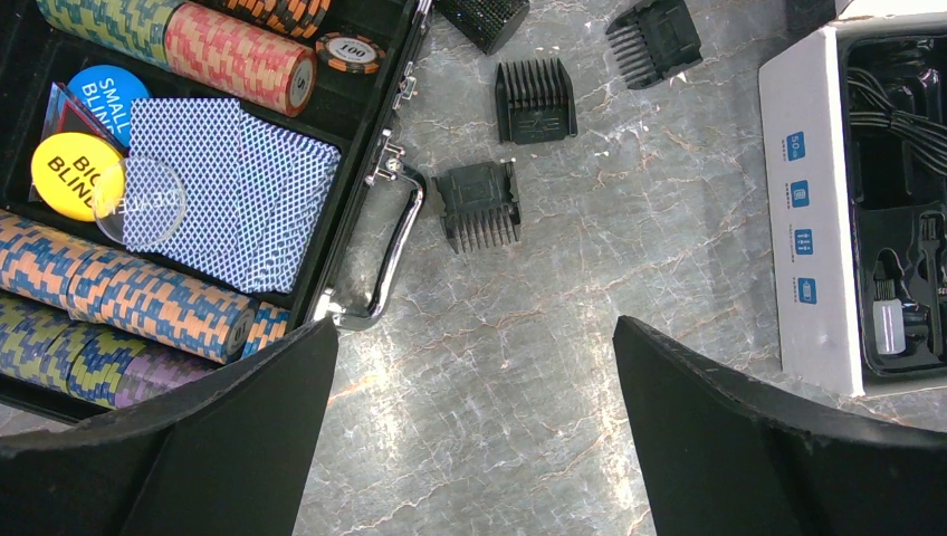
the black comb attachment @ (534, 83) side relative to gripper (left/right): right
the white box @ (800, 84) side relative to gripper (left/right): right
